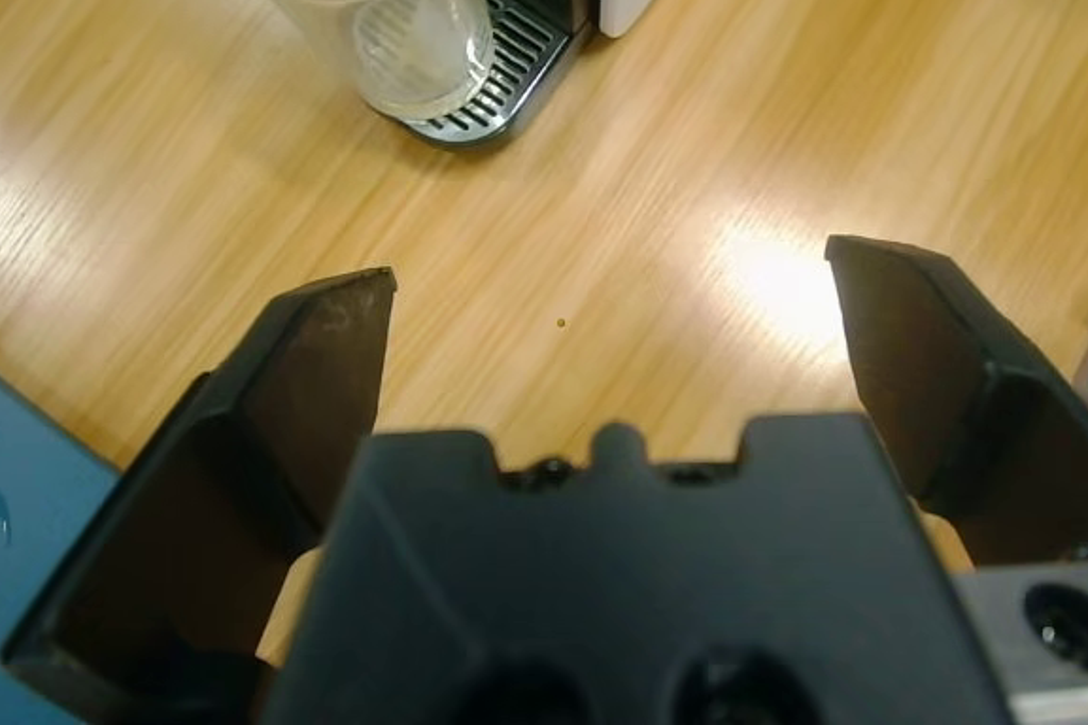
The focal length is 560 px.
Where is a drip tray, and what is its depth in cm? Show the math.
Position in the image: (535, 50)
Edges: (450, 147), (534, 12)
Apparent size = √((534 - 450)² + (147 - 12)²) = 159 px
True size ≈ 7.2 cm
Depth = focal length · true size / apparent size = 560 · 7.2 / 159 = 25.4 cm
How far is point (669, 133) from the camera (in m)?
0.27
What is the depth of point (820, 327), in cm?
26.3
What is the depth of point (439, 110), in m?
0.24
